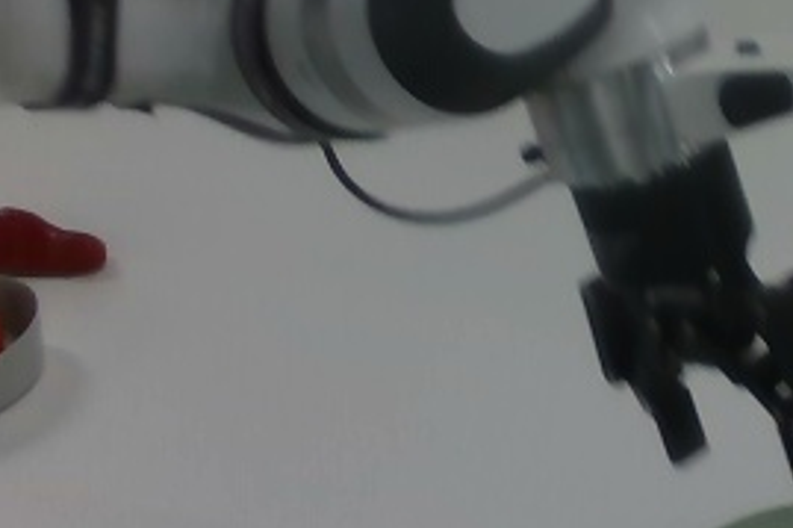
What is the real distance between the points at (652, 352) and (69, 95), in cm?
28.8
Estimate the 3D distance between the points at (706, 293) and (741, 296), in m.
0.017
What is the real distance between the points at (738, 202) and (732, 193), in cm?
0.6
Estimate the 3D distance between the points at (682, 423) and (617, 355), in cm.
4.6
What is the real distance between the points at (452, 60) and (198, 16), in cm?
12.8
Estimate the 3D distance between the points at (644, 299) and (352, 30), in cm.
22.2
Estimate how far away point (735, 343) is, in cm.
79.5
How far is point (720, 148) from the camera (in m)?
0.789
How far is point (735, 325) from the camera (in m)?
0.788
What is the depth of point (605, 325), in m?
0.863
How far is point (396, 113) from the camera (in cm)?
70.1
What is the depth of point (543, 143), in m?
0.776
